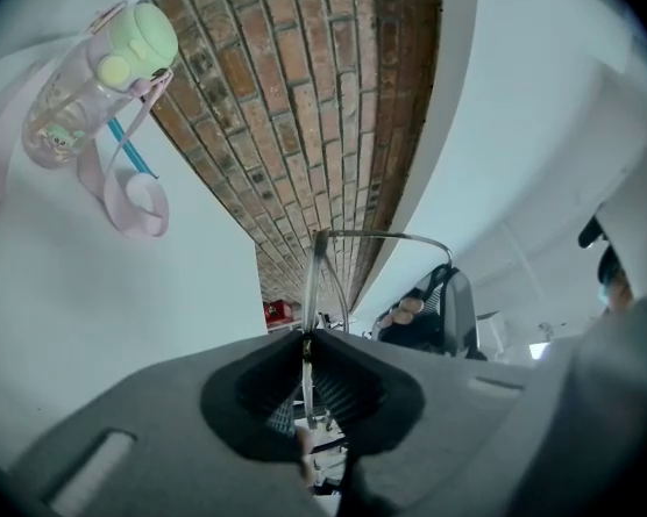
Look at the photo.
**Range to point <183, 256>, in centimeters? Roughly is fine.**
28 cm

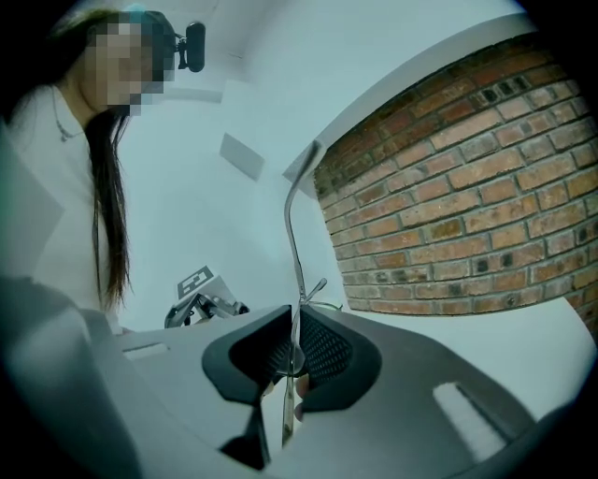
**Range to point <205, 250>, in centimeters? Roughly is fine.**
45 cm

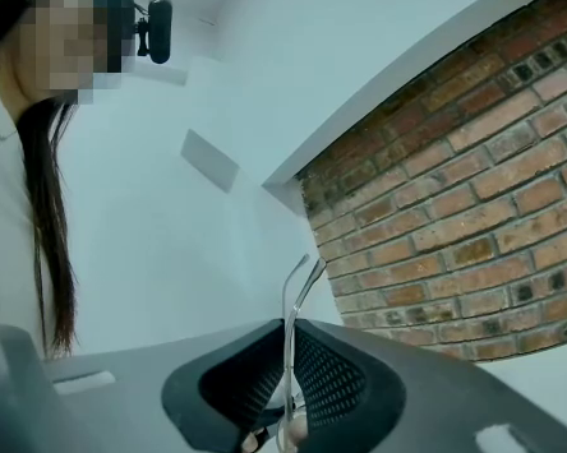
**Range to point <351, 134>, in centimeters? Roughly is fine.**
53 cm

